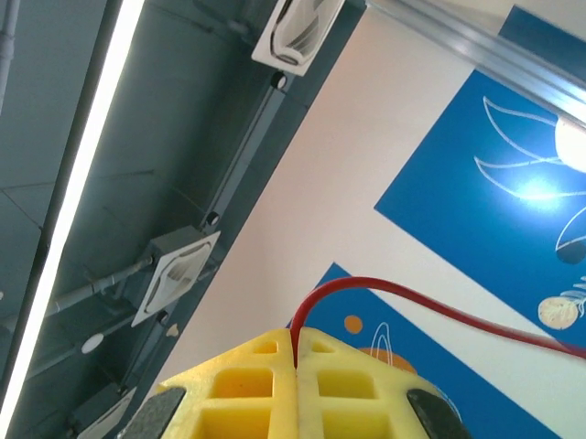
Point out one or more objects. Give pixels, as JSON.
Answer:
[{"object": "dark red cable", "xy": [439, 306]}]

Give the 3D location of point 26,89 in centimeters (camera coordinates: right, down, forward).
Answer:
(-154.5, -76.1, 207.7)

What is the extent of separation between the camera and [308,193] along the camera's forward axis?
649 mm

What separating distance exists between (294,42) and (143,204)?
208.5 cm

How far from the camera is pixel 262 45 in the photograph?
2.55 m

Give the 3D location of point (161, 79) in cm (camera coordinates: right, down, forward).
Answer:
(-101.9, -110.6, 281.3)

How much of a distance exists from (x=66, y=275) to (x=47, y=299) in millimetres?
1060

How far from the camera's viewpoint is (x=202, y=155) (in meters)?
3.75

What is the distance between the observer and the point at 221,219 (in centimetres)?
405.6

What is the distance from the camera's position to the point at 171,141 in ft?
11.06

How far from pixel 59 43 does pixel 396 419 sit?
8.743ft

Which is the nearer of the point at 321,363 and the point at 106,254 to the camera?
the point at 321,363

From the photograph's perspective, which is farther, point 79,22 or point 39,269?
point 79,22

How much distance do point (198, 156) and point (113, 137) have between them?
107.1cm

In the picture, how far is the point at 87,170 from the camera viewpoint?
5.543ft

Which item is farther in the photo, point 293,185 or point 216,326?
point 216,326

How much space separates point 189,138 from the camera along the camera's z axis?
11.640ft

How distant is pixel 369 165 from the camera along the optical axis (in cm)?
59.4
